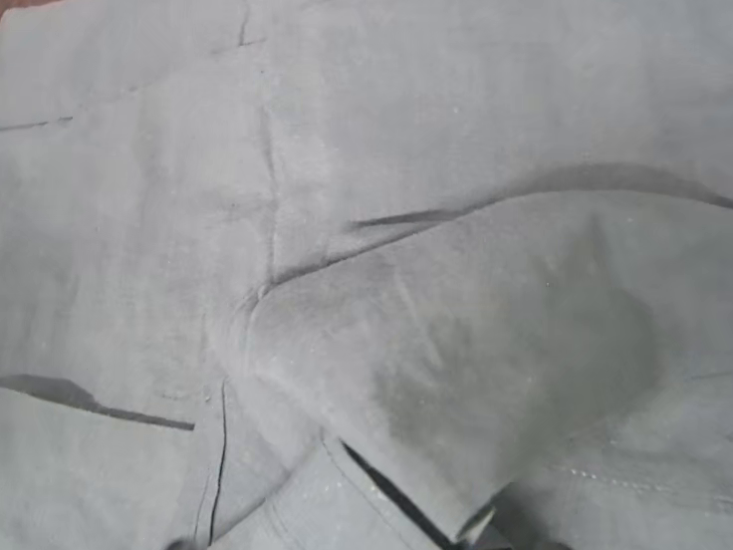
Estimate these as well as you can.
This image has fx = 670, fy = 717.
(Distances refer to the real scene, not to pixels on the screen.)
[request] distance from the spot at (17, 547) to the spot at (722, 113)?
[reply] approximately 35.2 cm
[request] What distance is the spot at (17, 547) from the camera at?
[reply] approximately 33.8 cm
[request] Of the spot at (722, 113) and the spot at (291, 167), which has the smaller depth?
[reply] the spot at (722, 113)
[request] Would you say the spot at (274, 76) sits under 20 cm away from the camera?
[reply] nope
